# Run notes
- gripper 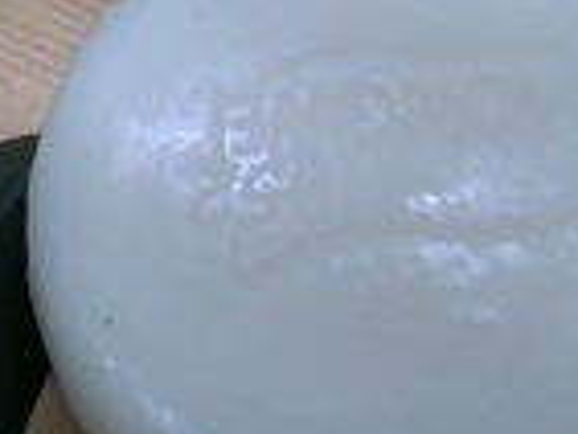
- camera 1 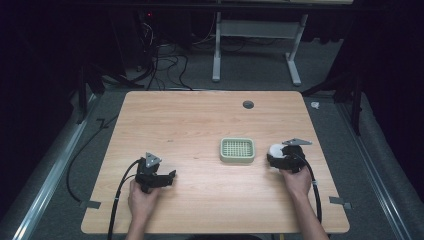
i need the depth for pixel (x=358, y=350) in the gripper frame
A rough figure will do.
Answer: 0.06 metres
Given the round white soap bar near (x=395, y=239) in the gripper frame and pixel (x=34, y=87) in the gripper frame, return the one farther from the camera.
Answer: pixel (x=34, y=87) in the gripper frame
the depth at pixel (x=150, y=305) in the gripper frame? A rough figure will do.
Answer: 0.07 metres
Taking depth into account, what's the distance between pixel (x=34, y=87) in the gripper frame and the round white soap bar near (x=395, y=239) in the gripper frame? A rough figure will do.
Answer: 0.07 metres
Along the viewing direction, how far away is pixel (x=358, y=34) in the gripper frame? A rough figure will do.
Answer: 0.07 metres
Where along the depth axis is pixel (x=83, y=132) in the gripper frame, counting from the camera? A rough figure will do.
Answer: 0.07 metres
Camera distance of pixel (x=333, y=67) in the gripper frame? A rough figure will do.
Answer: 0.07 metres
